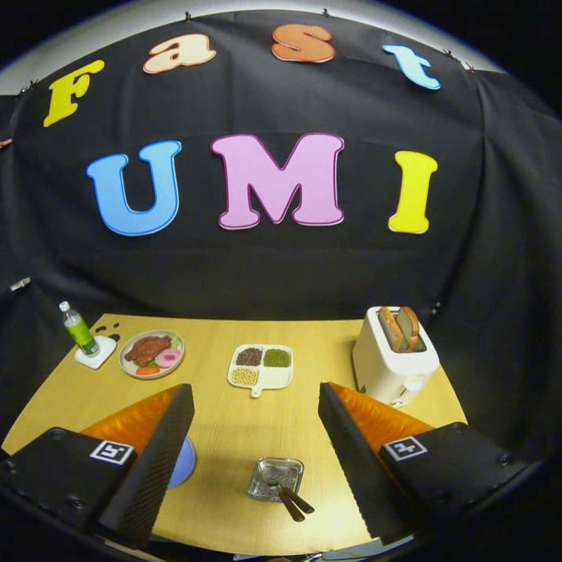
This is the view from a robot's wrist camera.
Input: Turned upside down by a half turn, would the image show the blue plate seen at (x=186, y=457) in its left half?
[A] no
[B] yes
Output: [A]
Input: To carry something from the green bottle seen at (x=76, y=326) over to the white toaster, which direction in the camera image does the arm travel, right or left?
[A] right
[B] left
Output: [A]
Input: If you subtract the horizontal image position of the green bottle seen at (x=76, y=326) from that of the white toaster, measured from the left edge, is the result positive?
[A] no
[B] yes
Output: [B]
